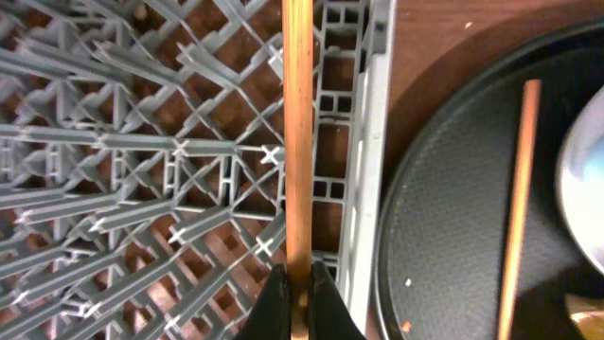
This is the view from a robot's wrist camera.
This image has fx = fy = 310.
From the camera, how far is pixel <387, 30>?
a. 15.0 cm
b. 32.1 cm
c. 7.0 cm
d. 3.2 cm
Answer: a
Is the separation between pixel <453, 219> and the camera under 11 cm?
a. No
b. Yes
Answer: a
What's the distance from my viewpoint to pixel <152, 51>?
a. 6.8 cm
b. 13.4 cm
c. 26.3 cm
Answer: c
